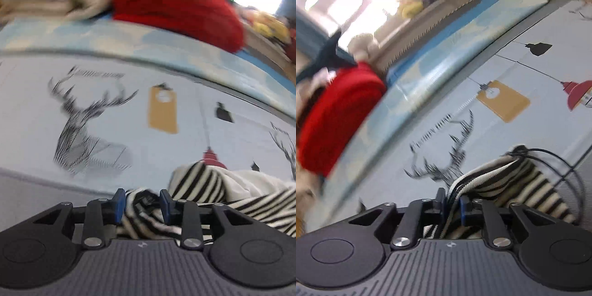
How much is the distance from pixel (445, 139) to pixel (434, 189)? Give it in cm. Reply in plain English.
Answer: The segment joining pixel (445, 139) and pixel (434, 189) has a length of 10.6 centimeters.
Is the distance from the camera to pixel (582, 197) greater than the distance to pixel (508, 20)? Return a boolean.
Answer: False
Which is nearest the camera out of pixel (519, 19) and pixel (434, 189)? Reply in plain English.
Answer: Between pixel (519, 19) and pixel (434, 189), the lens is nearest to pixel (434, 189).
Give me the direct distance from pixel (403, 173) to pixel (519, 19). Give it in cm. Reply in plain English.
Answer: The distance of pixel (403, 173) from pixel (519, 19) is about 57.5 centimeters.
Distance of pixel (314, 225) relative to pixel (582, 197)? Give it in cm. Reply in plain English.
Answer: Between pixel (582, 197) and pixel (314, 225), the distance is 116.2 centimeters.
